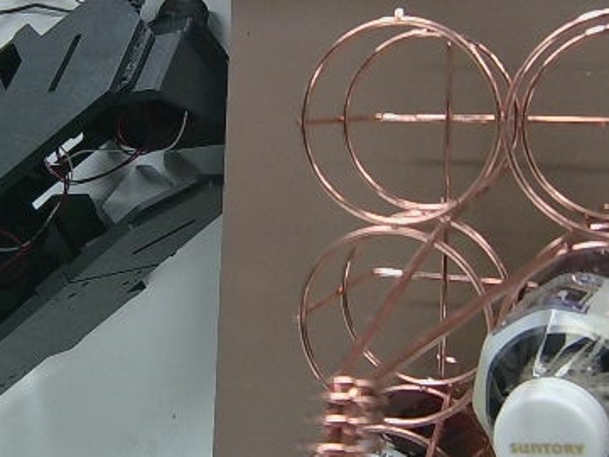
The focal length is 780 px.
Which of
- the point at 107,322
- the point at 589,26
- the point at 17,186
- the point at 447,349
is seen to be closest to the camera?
the point at 589,26

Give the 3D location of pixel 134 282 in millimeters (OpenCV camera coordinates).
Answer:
(-136, 43, 622)

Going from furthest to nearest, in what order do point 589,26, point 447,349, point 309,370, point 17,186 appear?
point 17,186, point 309,370, point 447,349, point 589,26

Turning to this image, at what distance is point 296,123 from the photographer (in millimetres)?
502

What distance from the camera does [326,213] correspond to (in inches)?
19.62

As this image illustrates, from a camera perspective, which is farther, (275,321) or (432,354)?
(275,321)

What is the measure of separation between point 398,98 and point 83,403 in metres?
0.41

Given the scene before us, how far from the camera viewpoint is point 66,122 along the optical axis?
1.627 feet

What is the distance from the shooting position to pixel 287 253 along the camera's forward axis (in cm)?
50.9

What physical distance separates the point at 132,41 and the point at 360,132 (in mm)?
167

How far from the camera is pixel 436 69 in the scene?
470mm

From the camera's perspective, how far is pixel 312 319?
506 millimetres

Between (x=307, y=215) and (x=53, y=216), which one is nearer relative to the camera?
(x=307, y=215)

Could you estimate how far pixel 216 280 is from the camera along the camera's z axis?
0.64 meters

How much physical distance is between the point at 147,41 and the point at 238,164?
103mm

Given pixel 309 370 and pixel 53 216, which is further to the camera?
pixel 53 216

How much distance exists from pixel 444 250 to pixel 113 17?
0.28 m

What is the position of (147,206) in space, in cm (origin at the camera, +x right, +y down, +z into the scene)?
(-10.0, -1.4, 49.8)

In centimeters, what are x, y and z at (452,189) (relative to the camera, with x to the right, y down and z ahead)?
(8.8, -2.3, 47.1)

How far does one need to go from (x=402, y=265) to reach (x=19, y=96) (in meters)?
0.29

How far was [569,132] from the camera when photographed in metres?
0.45

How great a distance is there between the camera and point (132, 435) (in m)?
0.68

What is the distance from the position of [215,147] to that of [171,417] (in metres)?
0.23
